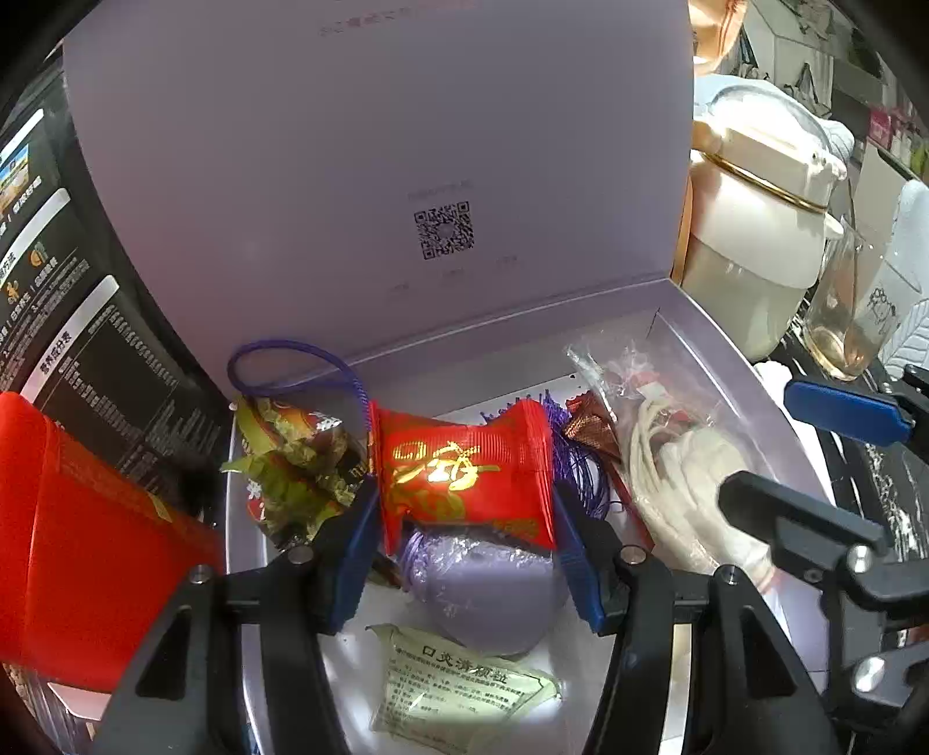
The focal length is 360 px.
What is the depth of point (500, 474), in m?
0.097
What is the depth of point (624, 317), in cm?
16.3
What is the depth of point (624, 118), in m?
0.089
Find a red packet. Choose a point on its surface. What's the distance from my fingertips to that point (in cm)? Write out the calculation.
Where the fingertips would meet: at (462, 486), depth ≈ 13.1 cm
Red packet: at (440, 473), depth ≈ 9.5 cm
Ahead = object depth − fingertip depth = 9.5 − 13.1 = -3.6 cm
Right of the fingertips ≈ -0.6 cm
Down from the fingertips ≈ -1.3 cm
Distance = √(ahead² + right² + down²) = √((-3.6)² + (-0.6)² + (-1.3)²) = 3.9 cm
